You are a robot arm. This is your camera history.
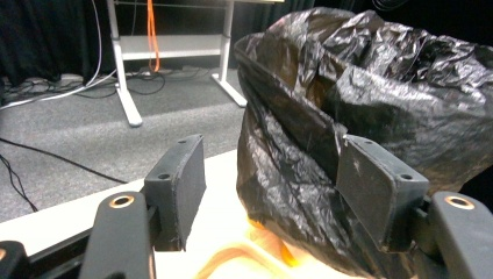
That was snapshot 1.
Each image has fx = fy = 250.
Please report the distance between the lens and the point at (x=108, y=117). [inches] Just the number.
58.8
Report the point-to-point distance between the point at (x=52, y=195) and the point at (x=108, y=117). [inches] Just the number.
22.7
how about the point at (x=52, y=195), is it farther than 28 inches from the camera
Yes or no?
yes
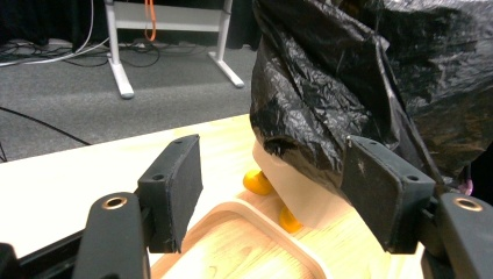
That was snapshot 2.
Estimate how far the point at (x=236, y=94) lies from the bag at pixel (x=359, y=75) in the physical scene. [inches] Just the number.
63.7
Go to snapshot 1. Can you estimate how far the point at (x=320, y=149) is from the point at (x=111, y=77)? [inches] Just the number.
76.4
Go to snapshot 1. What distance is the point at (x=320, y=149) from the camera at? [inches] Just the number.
6.3
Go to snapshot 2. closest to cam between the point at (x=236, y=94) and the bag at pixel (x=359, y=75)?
bag at pixel (x=359, y=75)
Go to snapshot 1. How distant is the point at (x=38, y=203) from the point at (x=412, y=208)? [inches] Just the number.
52.0
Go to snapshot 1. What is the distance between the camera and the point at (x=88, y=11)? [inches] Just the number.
58.1
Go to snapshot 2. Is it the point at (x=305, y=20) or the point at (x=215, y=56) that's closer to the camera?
point at (x=305, y=20)
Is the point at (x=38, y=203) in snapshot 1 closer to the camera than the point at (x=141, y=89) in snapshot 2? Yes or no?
yes
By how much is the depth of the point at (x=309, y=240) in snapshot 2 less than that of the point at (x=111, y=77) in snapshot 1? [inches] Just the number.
55.9
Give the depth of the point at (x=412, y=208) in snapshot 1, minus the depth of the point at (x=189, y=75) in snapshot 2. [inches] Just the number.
-66.6
